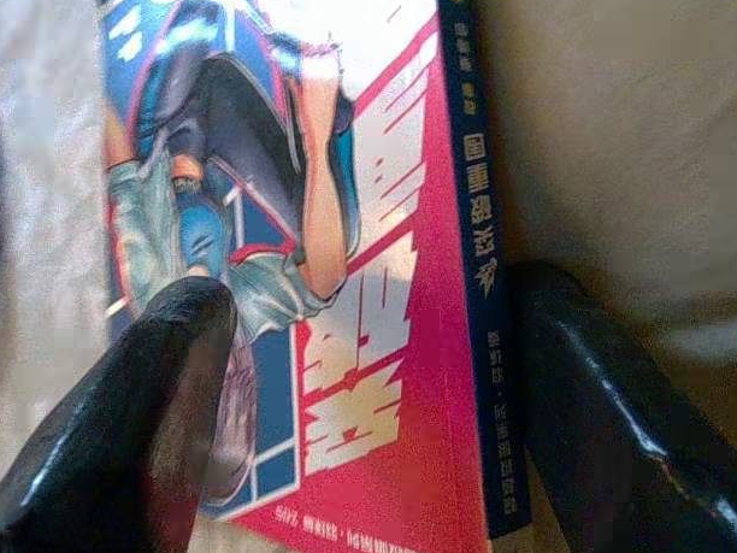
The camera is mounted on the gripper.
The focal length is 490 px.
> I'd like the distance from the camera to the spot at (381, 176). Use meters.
0.10 meters
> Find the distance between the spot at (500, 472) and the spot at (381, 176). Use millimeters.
59 millimeters
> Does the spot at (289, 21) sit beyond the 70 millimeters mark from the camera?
Yes
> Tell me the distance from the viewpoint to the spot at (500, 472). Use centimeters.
9 centimeters
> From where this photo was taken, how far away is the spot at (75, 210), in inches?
10 inches
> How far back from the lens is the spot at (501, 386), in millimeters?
86 millimeters
